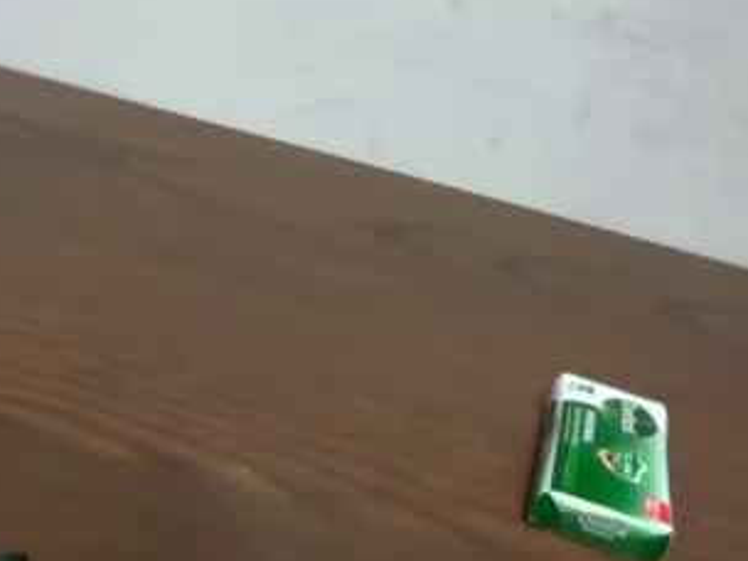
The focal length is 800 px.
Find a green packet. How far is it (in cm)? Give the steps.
Position in the image: (599, 493)
Edges: (542, 446), (668, 488)
Size in pixels = √((668 − 542)² + (488 − 446)²) = 133 px
Physical size ≈ 5.6 cm
Depth = focal length × physical size / size in pixels = 800 × 5.6 / 133 = 33.7 cm
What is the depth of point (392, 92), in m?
0.59
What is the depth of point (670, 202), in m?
0.61
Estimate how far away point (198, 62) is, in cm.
59.6
